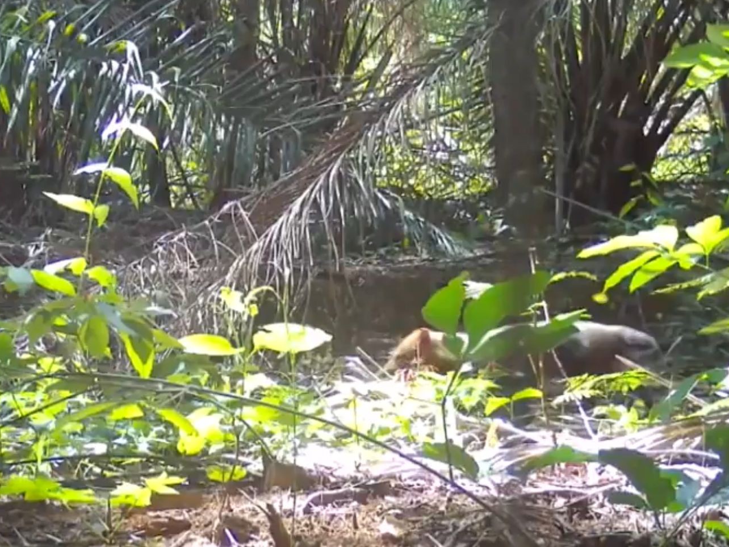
> Estimate the physical length of the brown furry animal from the picture. A rough figure will do.
0.7 metres
> What is the length of the brown dry leaf at 159,525 at its widest or tallest, whichever is longer? A rough figure will do.
0.1 metres
> Planning a pinch grasp: is the brown dry leaf at 159,525 narrower than the 0.07 metres finger gap? (Y/N)
Y
> Of the brown dry leaf at 159,525 and the brown furry animal, which lies nearer to the camera?
The brown dry leaf
